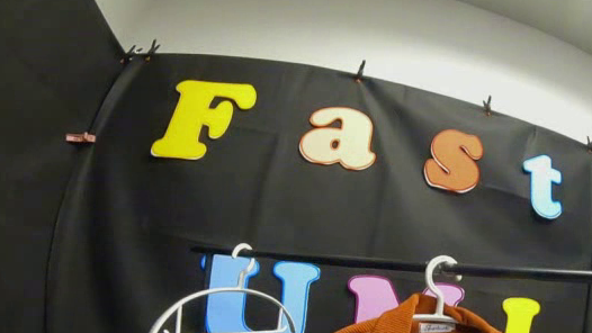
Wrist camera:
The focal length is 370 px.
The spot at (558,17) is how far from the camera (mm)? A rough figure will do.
about 1733 millimetres
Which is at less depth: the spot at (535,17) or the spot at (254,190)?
the spot at (254,190)
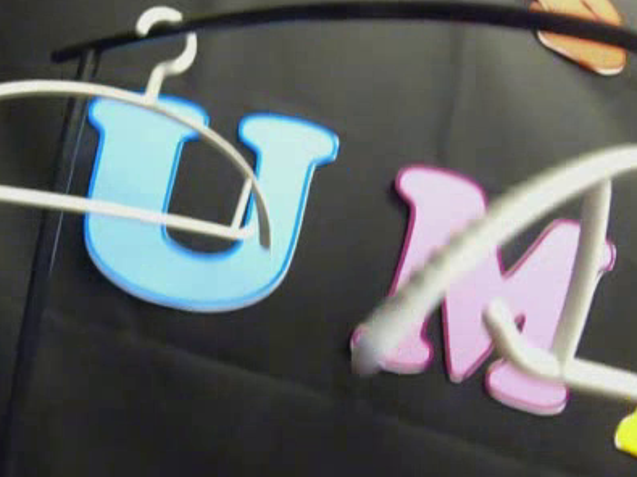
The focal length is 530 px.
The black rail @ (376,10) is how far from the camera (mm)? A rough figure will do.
about 274 millimetres
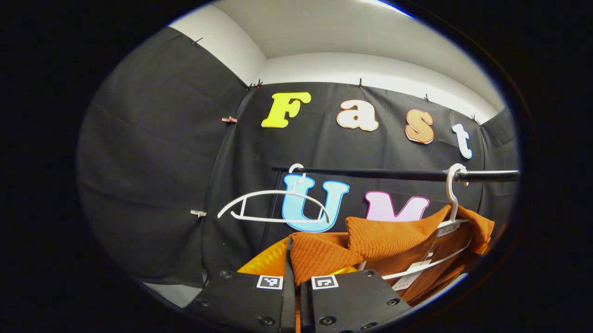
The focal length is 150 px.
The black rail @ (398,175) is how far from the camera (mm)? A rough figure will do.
about 187 millimetres
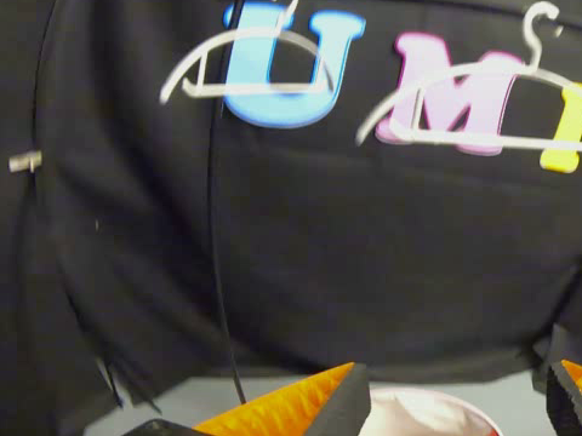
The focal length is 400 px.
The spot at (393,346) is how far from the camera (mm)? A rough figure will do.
about 1227 millimetres
